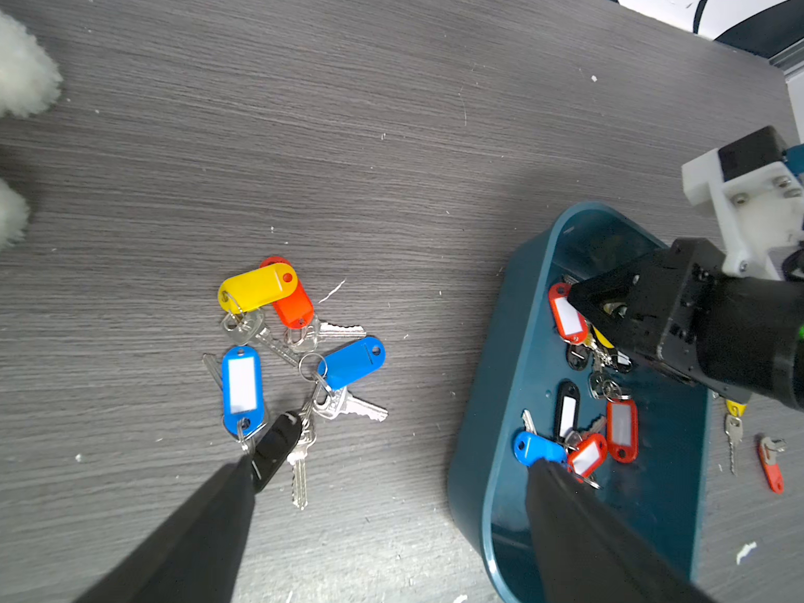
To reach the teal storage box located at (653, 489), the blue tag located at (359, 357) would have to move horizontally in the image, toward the right.
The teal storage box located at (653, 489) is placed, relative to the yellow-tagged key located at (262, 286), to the right in this shot.
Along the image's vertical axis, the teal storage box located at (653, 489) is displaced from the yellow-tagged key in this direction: down.
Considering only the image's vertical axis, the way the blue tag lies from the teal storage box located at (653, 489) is up.
